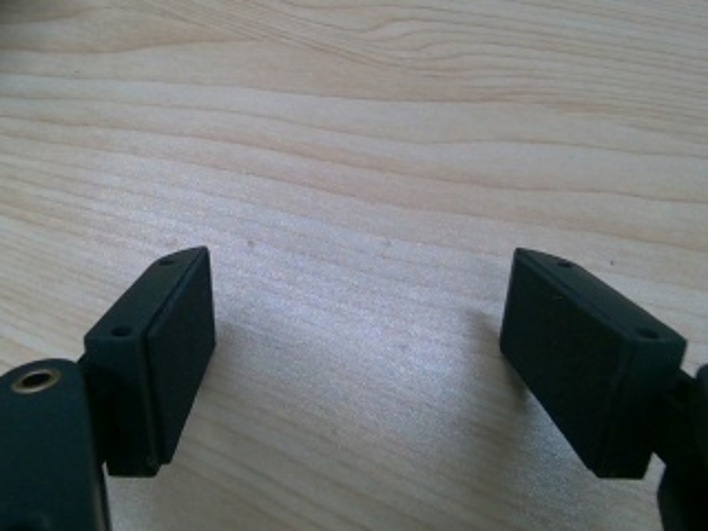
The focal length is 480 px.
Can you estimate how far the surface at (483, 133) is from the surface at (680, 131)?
roughly 6.1 cm
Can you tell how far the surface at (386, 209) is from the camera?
roughly 13.2 cm
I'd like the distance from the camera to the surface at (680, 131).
roughly 15.2 cm
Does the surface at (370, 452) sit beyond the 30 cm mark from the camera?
no
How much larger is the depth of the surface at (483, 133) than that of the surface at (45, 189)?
roughly 2.1 cm
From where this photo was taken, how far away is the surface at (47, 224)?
roughly 12.1 cm
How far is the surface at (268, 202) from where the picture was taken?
roughly 13.0 cm
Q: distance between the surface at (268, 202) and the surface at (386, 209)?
roughly 3.2 cm
